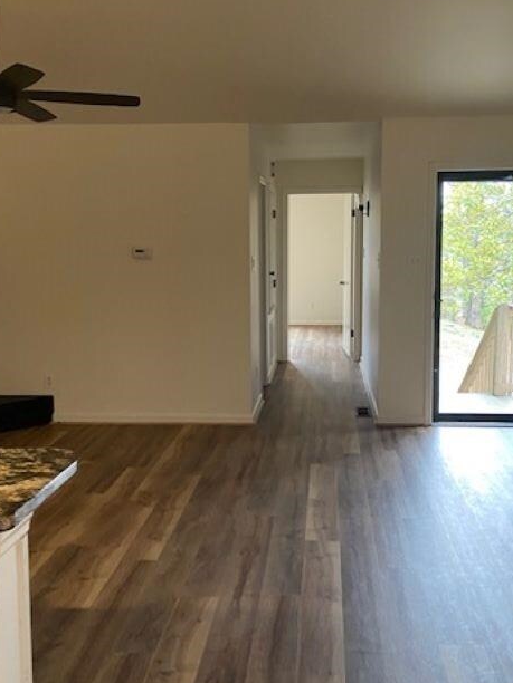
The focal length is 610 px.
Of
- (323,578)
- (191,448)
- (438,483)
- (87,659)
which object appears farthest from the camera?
(191,448)

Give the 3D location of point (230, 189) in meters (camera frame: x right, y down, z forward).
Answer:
(-0.20, -1.18, 4.66)

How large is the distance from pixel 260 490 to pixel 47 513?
1171 mm

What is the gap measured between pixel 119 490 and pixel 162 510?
0.42 meters

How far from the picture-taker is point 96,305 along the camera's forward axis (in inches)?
193

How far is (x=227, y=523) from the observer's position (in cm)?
319

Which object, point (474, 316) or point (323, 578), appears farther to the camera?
point (474, 316)

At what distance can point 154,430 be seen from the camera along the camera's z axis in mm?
4822

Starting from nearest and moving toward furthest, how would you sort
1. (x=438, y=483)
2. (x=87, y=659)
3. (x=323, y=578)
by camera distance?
(x=87, y=659) < (x=323, y=578) < (x=438, y=483)

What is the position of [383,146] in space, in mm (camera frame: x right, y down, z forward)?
(958, -1467, 4467)

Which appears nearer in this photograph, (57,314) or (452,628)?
(452,628)

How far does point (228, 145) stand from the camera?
15.1 ft

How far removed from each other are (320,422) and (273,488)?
4.45 ft

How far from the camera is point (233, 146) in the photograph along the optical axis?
4.62 metres

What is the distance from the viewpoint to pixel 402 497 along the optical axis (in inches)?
137

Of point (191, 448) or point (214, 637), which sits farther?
point (191, 448)

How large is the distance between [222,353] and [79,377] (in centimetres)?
118

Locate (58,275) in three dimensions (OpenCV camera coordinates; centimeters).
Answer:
(-156, -53, 489)

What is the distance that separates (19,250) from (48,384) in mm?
1090

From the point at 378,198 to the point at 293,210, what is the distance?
5507mm

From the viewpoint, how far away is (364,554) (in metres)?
2.86

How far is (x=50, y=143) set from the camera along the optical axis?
4708 mm

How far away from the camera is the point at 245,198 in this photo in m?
4.66
